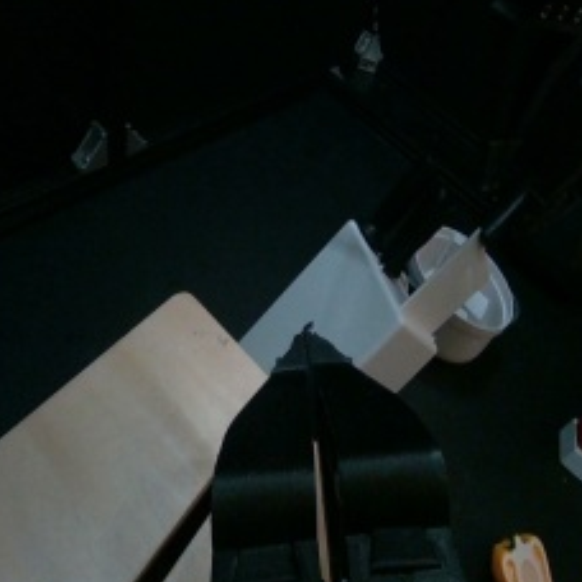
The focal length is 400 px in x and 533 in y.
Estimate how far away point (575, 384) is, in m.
0.493
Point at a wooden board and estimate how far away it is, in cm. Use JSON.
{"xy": [72, 504], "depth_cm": 15.3}
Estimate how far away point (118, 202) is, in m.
0.401
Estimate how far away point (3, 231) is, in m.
0.338
